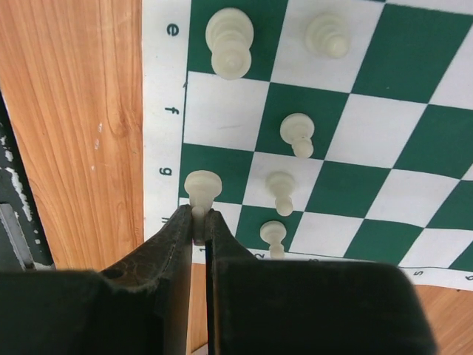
To fit around the white pawn at x=296, y=126, the fingers should spread 14 mm.
At full length, the white pawn at x=296, y=126 measures close to 21 mm.
The white pawn at x=296, y=126 lies at roughly 150 mm from the camera.
